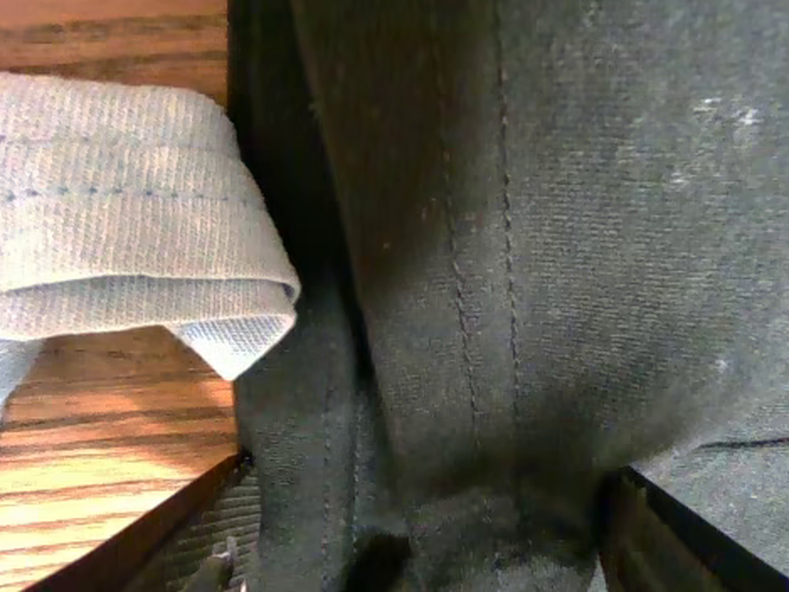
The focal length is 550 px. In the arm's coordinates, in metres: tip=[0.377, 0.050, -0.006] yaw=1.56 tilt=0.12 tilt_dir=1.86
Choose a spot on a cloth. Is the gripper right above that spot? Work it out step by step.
Cloth: pixel (83, 224)
Going straight down, the gripper lands at: (425, 482)
Offset right in the picture ~ -0.040 m
Offset up in the picture ~ 0.052 m
Picture right, in the arm's axes = (cos(yaw), sin(yaw)) = (cos(1.56), sin(1.56)) = (0.011, 1.000)
Picture up, in the arm's axes = (-sin(yaw), cos(yaw)) = (-1.000, 0.011)
Move = offset right * picture right + offset up * picture up = -0.040 * (0.011, 1.000) + 0.052 * (-1.000, 0.011) = (-0.052, -0.039) m
New position = tip + move = (0.377, 0.050) + (-0.052, -0.039) = (0.325, 0.011) m
Length of the move = sqrt((-0.052)**2 + (-0.039)**2) = 0.065 m
Lined up (within 0.02 m)? 0.065 >= 0.02, so no
